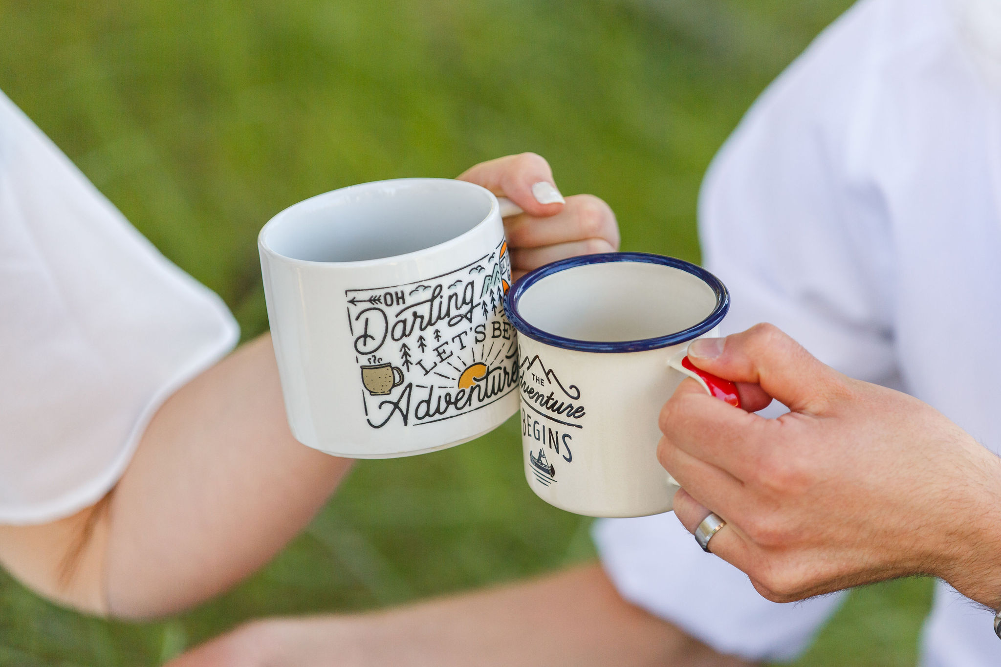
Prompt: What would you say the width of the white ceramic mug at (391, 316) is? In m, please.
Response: 0.085

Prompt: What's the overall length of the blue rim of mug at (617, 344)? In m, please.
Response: 0.080

